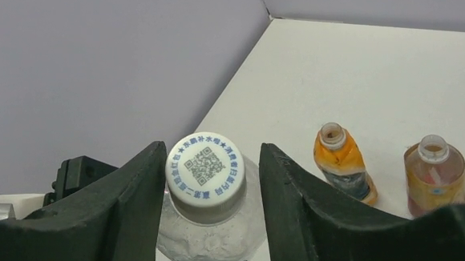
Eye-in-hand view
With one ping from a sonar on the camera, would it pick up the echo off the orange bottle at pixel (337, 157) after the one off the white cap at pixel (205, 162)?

yes

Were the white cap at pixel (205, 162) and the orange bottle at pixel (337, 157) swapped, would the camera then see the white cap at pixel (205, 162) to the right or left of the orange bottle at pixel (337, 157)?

right

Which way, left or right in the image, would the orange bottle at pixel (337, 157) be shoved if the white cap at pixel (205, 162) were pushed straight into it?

right

